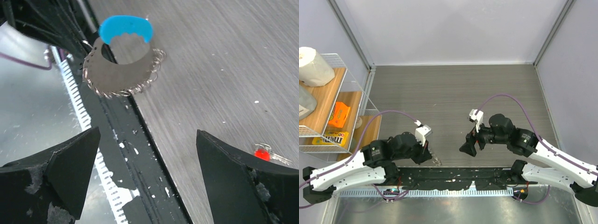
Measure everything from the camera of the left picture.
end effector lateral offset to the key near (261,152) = 17.9 cm to the right.
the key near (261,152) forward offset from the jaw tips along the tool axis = 5.4 cm.
